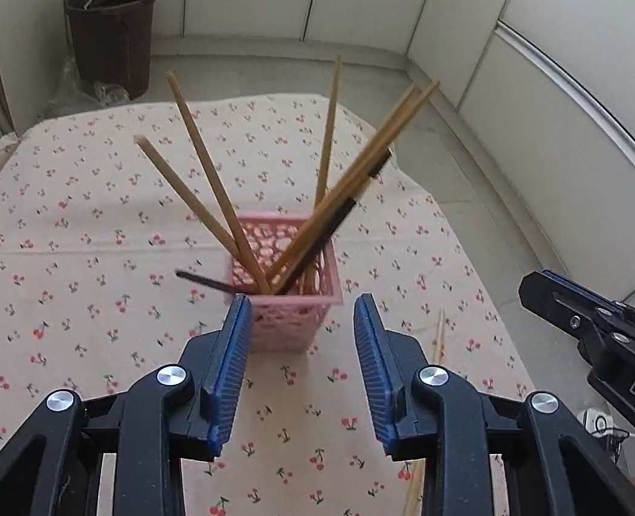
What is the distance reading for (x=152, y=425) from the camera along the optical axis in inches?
2.52

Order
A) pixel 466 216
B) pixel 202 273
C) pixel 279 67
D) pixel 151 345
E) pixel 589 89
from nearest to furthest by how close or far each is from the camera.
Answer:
pixel 151 345 → pixel 202 273 → pixel 589 89 → pixel 466 216 → pixel 279 67

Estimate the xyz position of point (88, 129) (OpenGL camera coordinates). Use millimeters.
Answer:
(-320, 171, -431)

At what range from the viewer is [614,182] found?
581mm

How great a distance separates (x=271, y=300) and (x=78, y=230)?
25.4 cm

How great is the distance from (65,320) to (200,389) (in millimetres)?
295

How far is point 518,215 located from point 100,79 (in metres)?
1.183

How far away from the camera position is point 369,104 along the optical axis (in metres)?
1.126

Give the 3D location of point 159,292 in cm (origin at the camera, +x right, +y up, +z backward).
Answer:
(-14.9, -3.5, -33.3)

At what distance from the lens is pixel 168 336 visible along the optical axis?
0.311m

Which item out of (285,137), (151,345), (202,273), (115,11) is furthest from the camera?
(115,11)

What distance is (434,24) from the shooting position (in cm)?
105.5

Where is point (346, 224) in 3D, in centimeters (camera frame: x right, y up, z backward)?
(3.4, 3.8, -42.9)

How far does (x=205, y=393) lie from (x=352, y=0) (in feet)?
4.281

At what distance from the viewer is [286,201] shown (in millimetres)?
423

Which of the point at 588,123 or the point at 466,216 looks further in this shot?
the point at 466,216

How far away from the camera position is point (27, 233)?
324mm

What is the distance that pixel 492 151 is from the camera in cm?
93.3

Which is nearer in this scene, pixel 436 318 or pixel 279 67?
pixel 436 318

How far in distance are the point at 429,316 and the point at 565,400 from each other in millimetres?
552

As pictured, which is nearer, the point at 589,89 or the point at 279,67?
the point at 589,89

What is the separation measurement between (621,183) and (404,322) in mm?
594

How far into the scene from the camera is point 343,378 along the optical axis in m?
0.325
